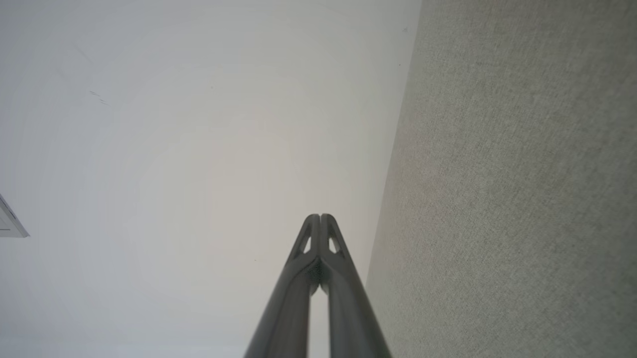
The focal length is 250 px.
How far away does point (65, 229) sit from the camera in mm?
637

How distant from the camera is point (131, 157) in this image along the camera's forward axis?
0.600 metres

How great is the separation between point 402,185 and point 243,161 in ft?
1.388

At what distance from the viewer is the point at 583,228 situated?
0.112 metres

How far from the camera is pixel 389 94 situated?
0.570 metres

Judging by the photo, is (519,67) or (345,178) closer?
(519,67)

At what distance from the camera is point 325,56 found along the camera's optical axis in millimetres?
532

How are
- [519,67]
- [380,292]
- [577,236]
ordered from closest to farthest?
[577,236] → [519,67] → [380,292]

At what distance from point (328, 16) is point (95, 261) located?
92.7 cm

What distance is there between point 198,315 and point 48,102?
2.492 ft

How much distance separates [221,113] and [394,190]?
0.429 m

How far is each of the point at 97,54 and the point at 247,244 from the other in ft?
1.888

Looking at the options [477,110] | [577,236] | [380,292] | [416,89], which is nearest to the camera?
[577,236]

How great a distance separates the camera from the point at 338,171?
65.1 centimetres

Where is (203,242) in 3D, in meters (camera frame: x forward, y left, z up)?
(0.721, 0.335, -0.194)

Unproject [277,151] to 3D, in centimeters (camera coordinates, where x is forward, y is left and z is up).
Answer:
(61.6, 9.9, 6.5)

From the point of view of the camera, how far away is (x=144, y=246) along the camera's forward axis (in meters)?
0.714

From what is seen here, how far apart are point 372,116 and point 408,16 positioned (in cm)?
21.5

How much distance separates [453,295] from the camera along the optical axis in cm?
21.1

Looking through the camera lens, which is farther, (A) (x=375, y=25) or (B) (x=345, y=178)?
(B) (x=345, y=178)

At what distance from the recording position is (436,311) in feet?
0.773

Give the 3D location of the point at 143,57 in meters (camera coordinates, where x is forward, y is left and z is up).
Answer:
(0.508, 0.366, 0.252)

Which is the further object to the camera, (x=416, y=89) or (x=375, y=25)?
(x=375, y=25)
